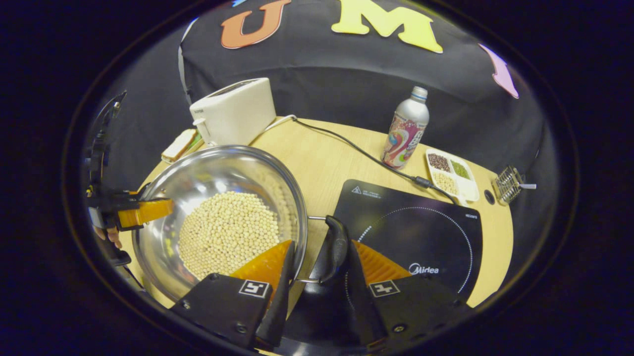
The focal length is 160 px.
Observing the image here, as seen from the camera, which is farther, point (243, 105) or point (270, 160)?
point (243, 105)

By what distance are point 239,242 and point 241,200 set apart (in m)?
0.080

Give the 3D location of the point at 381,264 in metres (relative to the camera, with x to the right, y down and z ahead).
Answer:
(0.043, 0.065, 0.090)

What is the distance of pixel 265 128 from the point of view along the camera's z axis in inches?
16.72

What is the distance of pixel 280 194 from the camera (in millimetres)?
201

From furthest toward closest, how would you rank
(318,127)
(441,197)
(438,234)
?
(318,127)
(441,197)
(438,234)

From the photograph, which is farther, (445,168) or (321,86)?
(321,86)

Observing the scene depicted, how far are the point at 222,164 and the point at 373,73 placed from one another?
1.633ft

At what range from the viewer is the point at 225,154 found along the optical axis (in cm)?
21.8

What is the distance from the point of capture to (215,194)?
9.23 inches

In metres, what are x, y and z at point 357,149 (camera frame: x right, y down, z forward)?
(0.096, -0.089, 0.371)

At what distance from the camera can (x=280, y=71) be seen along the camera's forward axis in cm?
41.1

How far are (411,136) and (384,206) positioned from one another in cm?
16.4

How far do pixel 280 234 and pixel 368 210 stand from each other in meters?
0.120

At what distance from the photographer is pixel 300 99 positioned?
19.59 inches

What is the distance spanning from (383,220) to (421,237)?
0.207 ft

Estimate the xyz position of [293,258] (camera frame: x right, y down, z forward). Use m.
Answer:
(-0.020, 0.072, 0.118)

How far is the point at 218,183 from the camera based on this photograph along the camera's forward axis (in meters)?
0.235

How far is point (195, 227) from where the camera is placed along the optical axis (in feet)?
0.619

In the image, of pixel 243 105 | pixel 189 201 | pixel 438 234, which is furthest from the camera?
pixel 243 105

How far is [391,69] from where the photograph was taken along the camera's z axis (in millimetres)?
330

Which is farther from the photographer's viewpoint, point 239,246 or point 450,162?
point 450,162

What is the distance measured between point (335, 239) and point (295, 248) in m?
0.036
